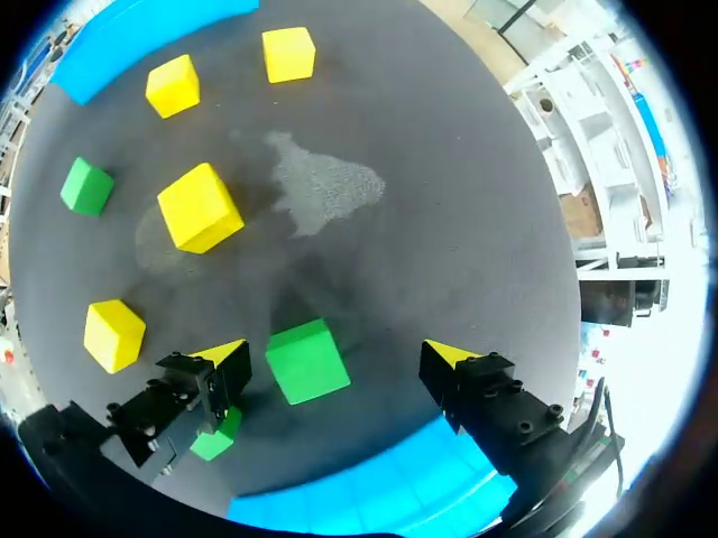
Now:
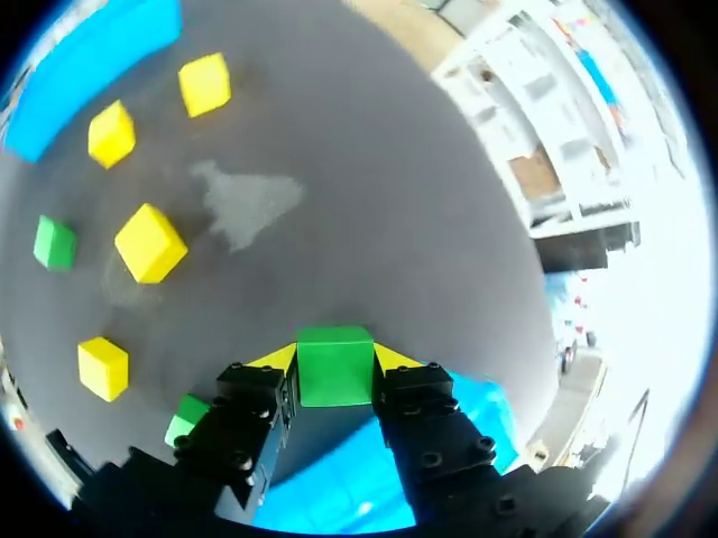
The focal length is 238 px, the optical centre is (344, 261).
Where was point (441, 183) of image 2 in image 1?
[515, 207]
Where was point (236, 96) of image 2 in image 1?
[318, 73]
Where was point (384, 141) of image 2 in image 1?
[468, 152]
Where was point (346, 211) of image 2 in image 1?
[426, 216]
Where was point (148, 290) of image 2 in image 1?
[186, 260]
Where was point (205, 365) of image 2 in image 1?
hidden
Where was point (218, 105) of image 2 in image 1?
[301, 77]
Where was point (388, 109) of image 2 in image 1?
[473, 120]
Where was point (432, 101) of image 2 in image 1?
[511, 121]
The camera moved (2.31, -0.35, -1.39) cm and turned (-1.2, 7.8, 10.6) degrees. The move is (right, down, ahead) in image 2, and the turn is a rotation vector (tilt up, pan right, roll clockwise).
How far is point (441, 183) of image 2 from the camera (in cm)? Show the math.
Same point in image 1: (515, 207)
Lens distortion: too large to triangulate
Depth ≈ 17.7 cm
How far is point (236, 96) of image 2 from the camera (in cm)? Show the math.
Same point in image 1: (318, 73)
Lens distortion: too large to triangulate
Depth ≈ 13.4 cm
